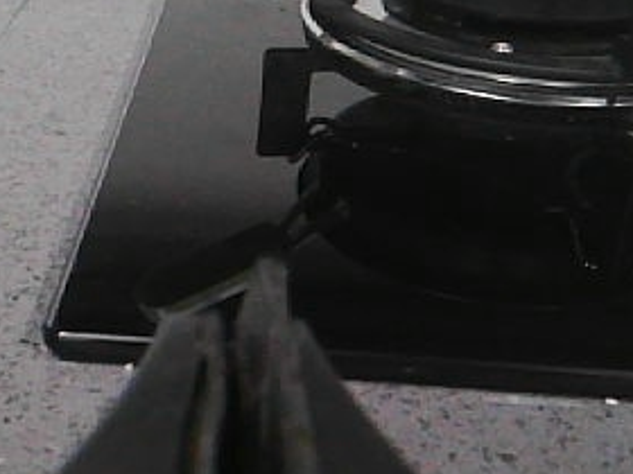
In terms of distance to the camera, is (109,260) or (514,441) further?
(109,260)

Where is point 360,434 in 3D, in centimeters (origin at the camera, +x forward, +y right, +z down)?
(9.5, 0.4, 1.6)

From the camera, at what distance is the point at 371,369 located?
0.26 m

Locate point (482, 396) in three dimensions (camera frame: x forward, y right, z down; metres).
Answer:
(0.251, 0.036, 0.035)

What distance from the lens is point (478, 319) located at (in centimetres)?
27.0

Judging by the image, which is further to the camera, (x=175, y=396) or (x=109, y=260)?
(x=109, y=260)

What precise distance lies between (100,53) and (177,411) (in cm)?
33.9

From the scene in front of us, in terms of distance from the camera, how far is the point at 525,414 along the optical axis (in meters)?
0.25

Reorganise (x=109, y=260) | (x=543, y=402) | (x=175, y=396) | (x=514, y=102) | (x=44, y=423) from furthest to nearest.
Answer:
1. (x=514, y=102)
2. (x=109, y=260)
3. (x=543, y=402)
4. (x=44, y=423)
5. (x=175, y=396)

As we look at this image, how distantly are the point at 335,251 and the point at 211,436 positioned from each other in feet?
0.63

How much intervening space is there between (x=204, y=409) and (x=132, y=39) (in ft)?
1.16

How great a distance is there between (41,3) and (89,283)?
0.24 metres

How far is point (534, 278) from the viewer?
0.29m

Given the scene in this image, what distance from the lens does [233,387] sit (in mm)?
115

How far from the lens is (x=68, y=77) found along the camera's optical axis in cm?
39.6

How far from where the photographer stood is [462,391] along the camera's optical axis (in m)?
0.25

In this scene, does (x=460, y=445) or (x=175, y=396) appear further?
(x=460, y=445)

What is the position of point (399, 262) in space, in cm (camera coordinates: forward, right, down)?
(29.0, 2.1, 0.7)

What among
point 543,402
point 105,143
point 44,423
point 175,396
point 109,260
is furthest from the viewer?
point 105,143

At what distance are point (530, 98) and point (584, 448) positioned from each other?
0.562 ft

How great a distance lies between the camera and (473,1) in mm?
405

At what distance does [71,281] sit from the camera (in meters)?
0.27
